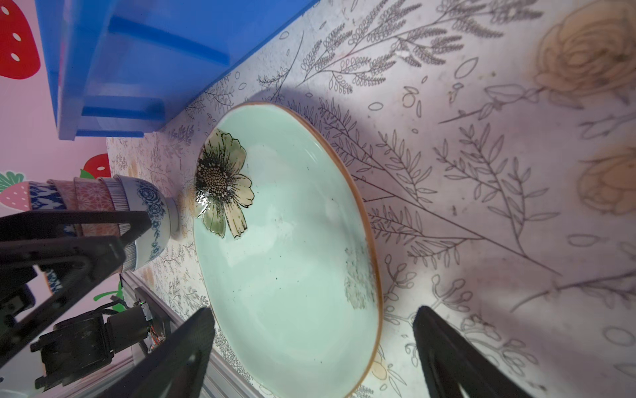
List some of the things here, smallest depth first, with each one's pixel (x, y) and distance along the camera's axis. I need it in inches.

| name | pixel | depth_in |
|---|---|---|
| blue plastic crate | [114, 68] | 6.1 |
| light green plate | [283, 239] | 6.4 |

